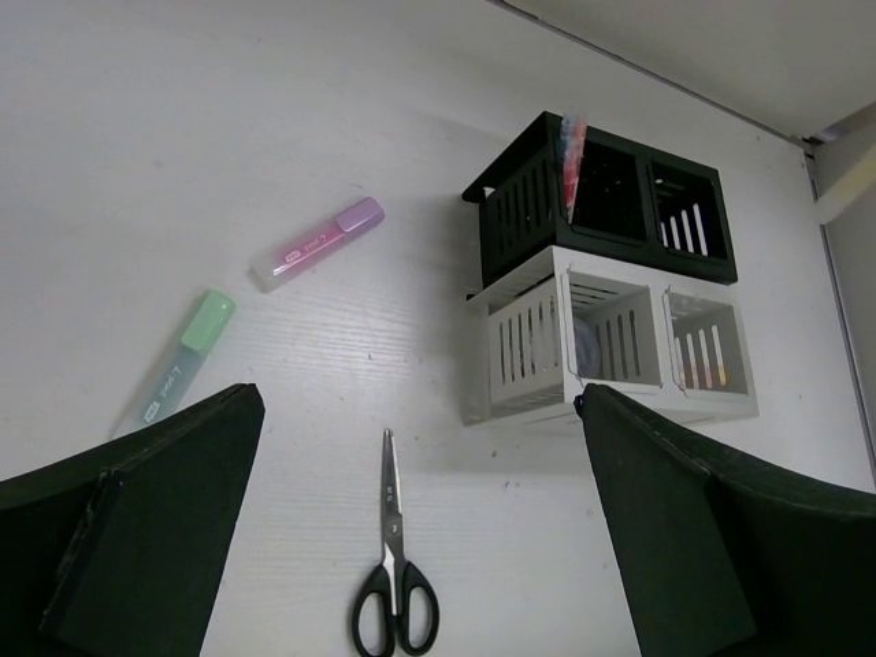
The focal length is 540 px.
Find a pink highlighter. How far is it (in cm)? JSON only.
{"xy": [275, 267], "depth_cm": 39.3}
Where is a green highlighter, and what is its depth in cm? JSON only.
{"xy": [166, 389], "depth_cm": 33.7}
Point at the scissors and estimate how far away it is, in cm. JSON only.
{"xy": [393, 581], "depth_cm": 37.7}
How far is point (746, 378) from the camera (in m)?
0.409
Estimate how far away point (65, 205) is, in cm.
34.9
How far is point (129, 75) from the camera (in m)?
0.389
